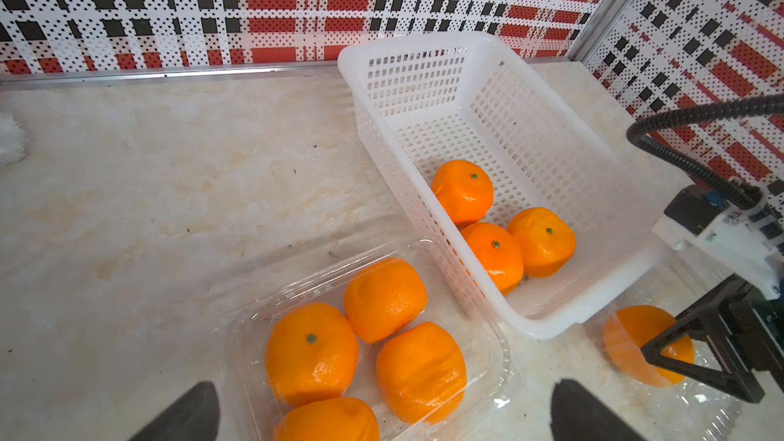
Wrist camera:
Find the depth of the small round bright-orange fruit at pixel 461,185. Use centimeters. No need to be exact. 39
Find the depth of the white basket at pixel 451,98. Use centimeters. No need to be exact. 54
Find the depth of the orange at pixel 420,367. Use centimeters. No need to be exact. 27
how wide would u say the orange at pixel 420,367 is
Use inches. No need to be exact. 3
